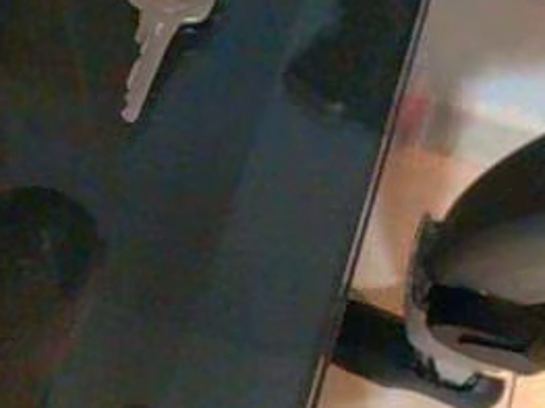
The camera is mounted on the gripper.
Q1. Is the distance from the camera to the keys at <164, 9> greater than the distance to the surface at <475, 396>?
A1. no

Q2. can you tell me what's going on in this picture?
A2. a metal key lies on a dark, shiny surface, with part of a black and grey device over a blurry light brown area on the right.

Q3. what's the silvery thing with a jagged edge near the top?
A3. it's a metal key, partly cut off by the top of the photo.

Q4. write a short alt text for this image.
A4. a silver key on a glossy dark surface beside a black and grey device.

